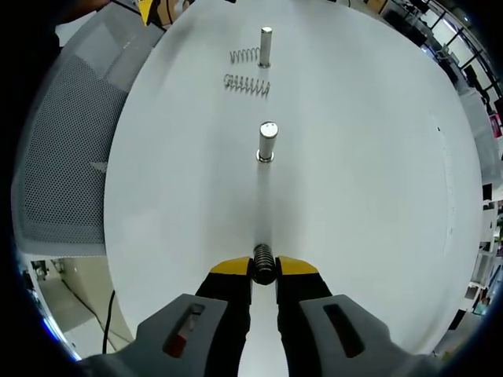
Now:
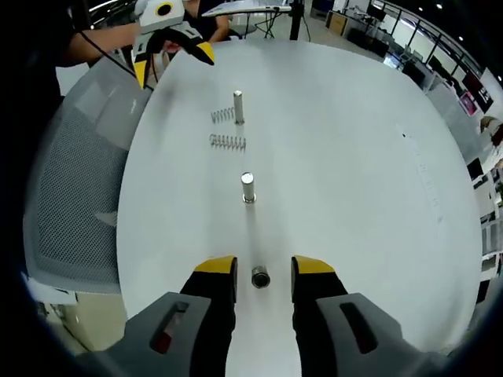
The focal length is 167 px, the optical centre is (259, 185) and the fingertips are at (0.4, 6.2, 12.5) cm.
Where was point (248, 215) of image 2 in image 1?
[261, 177]
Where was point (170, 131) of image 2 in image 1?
[178, 71]
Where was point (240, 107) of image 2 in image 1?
[268, 48]
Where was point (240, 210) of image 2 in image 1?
[251, 168]
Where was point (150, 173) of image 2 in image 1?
[148, 117]
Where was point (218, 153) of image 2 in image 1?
[233, 97]
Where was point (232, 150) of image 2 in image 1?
[251, 95]
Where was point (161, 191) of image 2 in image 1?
[158, 138]
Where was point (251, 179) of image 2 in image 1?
[275, 132]
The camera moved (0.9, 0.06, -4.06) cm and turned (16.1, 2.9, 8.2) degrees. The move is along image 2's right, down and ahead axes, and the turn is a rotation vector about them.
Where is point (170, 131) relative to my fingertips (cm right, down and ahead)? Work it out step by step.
In image 1: (178, 71)
Lens distortion: too large to triangulate
Estimated depth ≈ 24.6 cm
Right of the camera ≈ -15.3 cm
Down from the camera ≈ -9.2 cm
Offset = (right, down, depth) - fingertips = (-15.3, -9.2, 24.6) - (0.4, 6.2, 12.5) = (-15.7, -15.4, 12.1) cm
If I closed now, would that point be between the fingertips? no
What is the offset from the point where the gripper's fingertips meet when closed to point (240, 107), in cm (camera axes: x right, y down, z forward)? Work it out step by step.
In image 1: (268, 48)
Lens distortion: too large to triangulate
Estimated depth ≈ 22.2 cm
Right of the camera ≈ -2.7 cm
Down from the camera ≈ -11.2 cm
Offset = (right, down, depth) - fingertips = (-2.7, -11.2, 22.2) - (0.4, 6.2, 12.5) = (-3.1, -17.4, 9.7) cm
If I closed now, would that point be between the fingertips? no
